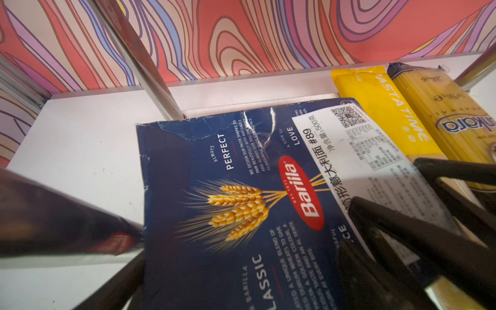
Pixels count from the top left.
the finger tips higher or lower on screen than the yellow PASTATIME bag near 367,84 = lower
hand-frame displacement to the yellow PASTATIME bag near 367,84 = right 0.174 metres, then up 0.056 metres, then forward 0.206 metres
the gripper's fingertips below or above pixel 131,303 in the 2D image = above
